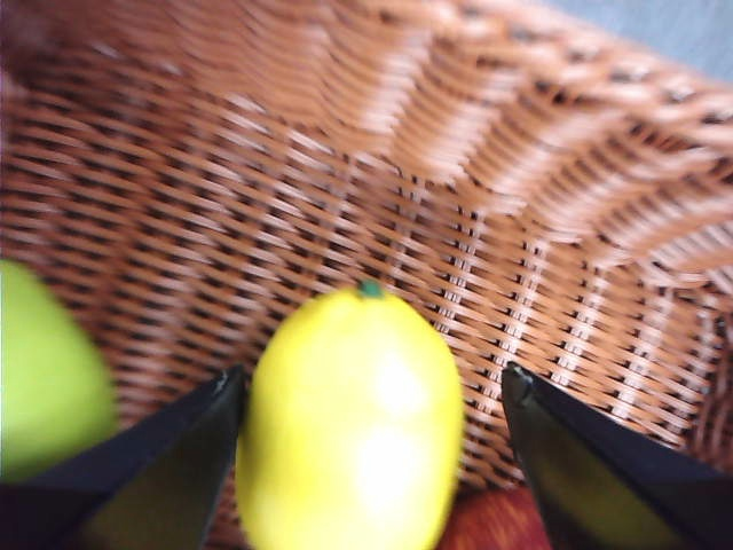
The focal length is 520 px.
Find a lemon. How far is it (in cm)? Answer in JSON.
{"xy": [349, 449], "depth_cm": 11.0}
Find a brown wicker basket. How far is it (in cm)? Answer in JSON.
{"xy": [220, 160], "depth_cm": 16.1}
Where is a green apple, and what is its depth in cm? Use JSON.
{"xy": [57, 395], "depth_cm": 11.9}
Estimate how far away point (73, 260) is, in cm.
16.3
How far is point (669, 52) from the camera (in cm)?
17.3
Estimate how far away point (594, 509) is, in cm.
9.1
